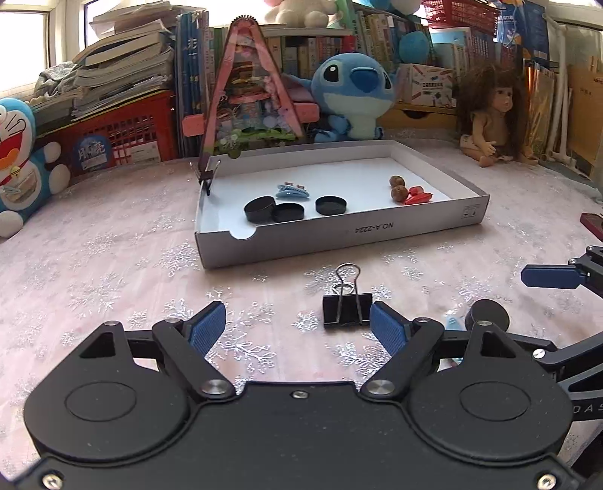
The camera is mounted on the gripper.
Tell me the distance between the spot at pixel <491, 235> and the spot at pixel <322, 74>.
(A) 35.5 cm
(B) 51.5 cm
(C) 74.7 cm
A

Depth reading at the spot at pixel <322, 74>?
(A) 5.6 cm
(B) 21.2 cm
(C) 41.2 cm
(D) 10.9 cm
C

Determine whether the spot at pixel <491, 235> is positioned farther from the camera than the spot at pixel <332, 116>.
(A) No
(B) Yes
A

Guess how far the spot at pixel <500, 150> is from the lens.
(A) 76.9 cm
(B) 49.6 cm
B

